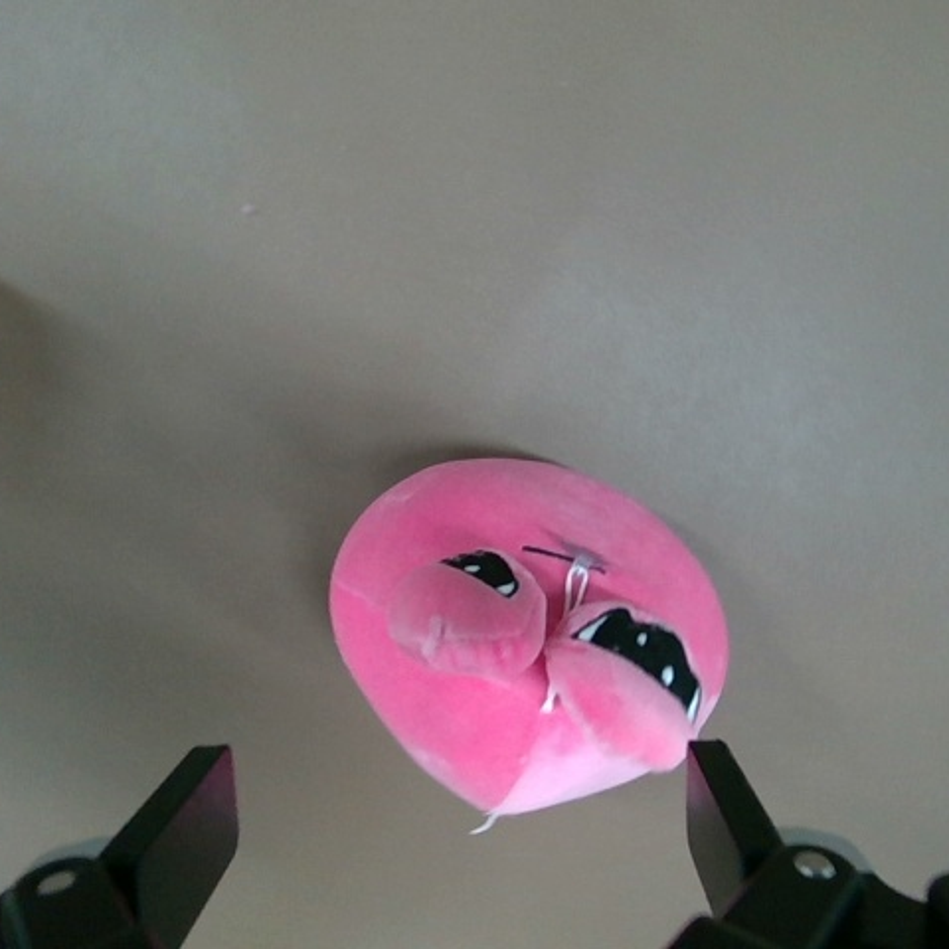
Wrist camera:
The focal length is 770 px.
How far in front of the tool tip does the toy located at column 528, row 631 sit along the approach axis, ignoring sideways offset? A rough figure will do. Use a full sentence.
Ignoring sideways offset, the toy located at column 528, row 631 is ahead of the fingertips along the tool axis by 3in.

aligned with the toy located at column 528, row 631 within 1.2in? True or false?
True.

